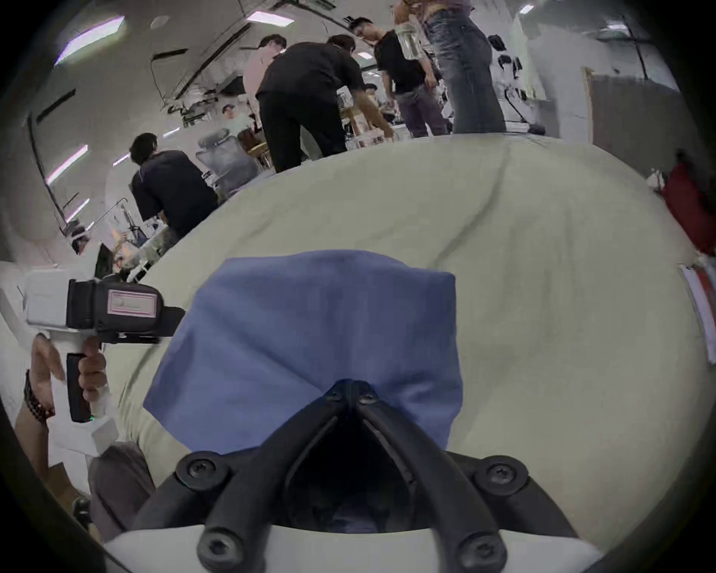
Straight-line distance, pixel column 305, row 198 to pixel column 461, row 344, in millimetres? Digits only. 444
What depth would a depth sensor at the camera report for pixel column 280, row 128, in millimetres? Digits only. 904
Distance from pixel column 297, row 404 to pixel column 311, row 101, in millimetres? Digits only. 1234
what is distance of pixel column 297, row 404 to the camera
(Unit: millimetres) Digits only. 108
